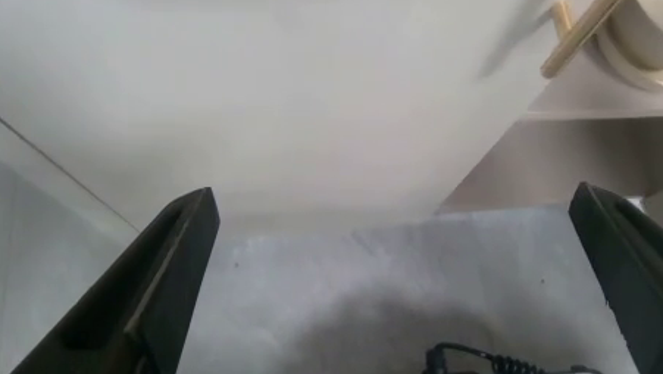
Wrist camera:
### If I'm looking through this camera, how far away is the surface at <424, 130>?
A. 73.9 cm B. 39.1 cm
B. 39.1 cm

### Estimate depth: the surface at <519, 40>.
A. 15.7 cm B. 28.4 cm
B. 28.4 cm

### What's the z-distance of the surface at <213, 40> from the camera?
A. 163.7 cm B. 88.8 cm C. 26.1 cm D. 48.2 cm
C. 26.1 cm

